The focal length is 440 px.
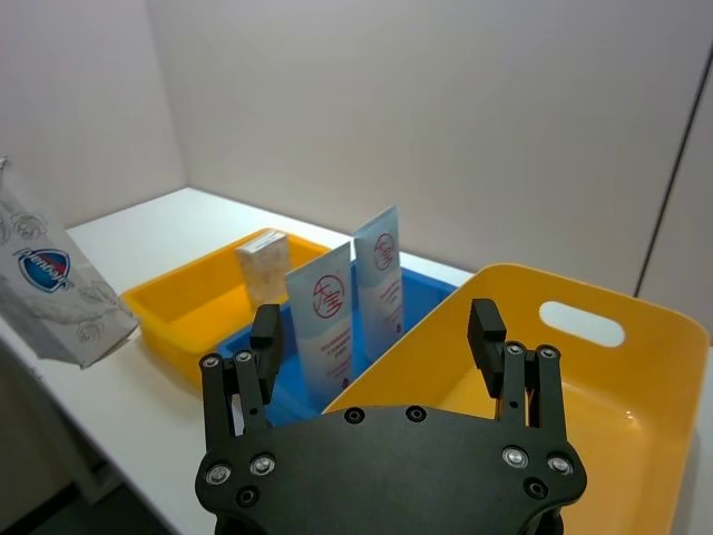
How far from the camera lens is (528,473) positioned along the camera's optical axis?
102 millimetres

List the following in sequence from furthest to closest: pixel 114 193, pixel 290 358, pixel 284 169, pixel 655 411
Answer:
pixel 114 193 > pixel 284 169 > pixel 290 358 > pixel 655 411

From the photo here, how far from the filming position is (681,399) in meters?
0.333

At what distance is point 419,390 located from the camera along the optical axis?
39.7 centimetres

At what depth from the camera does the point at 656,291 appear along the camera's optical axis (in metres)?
0.535

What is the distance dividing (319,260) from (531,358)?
23.3cm

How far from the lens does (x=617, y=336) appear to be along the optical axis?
512mm

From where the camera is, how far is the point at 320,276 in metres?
0.366

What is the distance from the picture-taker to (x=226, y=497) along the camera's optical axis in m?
0.100

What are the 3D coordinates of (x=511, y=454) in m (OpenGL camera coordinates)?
(0.038, -0.047, -0.108)

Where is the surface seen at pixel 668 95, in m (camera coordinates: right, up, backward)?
(0.311, 0.171, -0.434)

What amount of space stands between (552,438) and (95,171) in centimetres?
106.1

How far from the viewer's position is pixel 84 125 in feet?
2.931

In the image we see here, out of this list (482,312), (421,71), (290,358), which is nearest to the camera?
(482,312)

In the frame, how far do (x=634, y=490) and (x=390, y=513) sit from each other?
0.335m

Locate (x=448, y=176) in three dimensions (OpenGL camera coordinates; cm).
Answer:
(12.8, 12.7, -62.5)

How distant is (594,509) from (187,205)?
905 millimetres

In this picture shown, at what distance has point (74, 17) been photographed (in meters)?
0.816

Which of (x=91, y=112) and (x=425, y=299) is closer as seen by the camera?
(x=425, y=299)

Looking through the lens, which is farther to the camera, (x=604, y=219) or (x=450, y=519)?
(x=604, y=219)

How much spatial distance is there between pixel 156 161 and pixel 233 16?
0.429 m

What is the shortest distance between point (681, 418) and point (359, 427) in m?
0.323

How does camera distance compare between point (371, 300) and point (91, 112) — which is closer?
point (371, 300)
